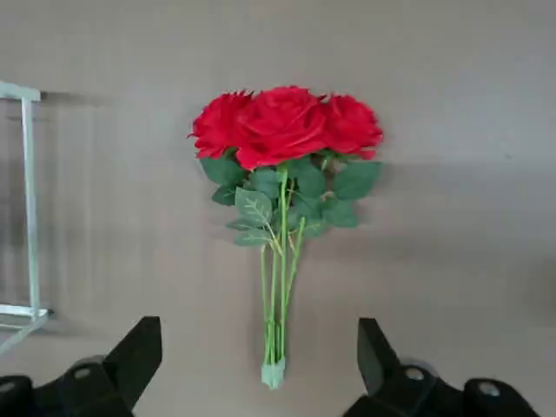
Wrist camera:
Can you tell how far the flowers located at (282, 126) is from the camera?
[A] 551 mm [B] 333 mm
B

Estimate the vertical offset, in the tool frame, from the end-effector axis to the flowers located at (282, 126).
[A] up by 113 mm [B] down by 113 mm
A

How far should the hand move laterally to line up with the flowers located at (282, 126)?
right by 8 mm

